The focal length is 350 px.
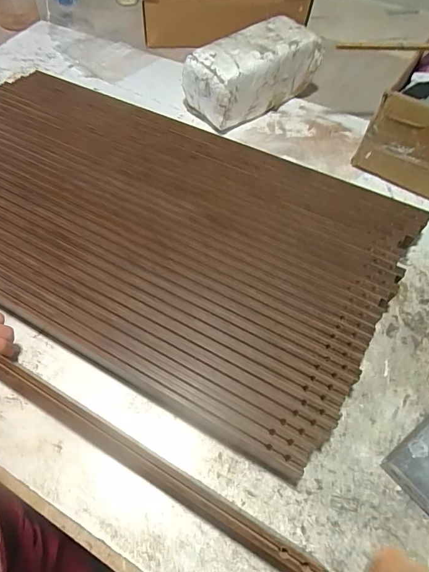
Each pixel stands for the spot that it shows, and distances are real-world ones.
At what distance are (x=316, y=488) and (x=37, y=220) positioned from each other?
0.49 metres

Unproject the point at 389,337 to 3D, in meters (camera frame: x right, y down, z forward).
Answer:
(0.224, 0.071, 0.479)

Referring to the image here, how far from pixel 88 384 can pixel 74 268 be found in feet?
0.49

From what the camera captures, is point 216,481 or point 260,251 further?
point 260,251

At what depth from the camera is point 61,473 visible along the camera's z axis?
1.095 feet

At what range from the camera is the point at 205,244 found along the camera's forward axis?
1.589ft

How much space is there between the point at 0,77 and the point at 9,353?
0.73 meters

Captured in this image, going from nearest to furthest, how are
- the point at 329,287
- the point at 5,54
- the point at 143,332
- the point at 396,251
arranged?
the point at 143,332
the point at 329,287
the point at 396,251
the point at 5,54

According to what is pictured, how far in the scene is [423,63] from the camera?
66.2cm

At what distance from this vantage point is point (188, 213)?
20.24 inches

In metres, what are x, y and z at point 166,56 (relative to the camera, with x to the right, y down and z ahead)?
(-0.124, -0.548, 0.901)

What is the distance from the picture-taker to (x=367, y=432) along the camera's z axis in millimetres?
402

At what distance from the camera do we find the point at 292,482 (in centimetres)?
35.9

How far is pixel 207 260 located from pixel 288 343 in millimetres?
149

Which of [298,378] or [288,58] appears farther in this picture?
[288,58]

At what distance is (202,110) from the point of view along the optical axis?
0.69 metres

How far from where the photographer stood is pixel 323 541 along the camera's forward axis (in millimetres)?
330

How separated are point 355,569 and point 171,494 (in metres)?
0.19

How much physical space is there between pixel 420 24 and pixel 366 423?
104.3 centimetres

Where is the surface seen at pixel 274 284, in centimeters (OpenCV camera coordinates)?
(7.3, 0.1, 45.5)

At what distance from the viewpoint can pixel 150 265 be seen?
17.94 inches

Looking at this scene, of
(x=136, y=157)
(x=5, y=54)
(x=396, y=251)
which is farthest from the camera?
(x=5, y=54)
